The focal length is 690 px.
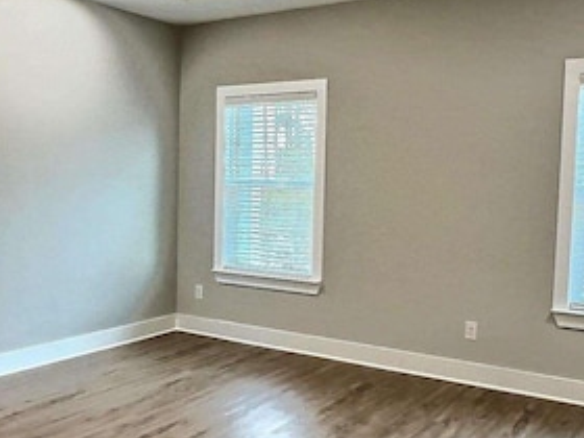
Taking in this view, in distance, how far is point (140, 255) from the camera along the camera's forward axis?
568 cm

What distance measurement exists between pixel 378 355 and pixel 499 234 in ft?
4.10

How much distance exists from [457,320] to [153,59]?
3.18 m

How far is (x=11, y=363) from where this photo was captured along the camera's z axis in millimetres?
4619

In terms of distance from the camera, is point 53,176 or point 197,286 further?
point 197,286

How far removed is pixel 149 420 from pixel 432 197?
2429mm

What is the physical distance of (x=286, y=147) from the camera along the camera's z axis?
5492mm

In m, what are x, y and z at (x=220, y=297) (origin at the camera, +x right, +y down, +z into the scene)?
(-0.63, 0.67, 5.87)

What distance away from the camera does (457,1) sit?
4738mm

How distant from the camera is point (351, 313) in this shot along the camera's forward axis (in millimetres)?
5219

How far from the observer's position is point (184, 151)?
19.6ft

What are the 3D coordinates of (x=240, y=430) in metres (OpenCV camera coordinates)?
(-0.29, 1.15, 3.72)

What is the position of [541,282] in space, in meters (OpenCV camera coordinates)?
(1.57, 0.41, 4.52)

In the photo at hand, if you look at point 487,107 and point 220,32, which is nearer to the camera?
point 487,107

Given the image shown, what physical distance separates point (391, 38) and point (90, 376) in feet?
10.4

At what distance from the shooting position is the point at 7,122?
449cm

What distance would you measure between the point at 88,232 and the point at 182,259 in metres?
1.08

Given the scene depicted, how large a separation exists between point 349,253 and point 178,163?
1.80 meters

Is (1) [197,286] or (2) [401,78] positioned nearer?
(2) [401,78]

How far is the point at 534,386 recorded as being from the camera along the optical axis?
456 centimetres

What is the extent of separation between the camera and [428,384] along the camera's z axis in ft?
15.5
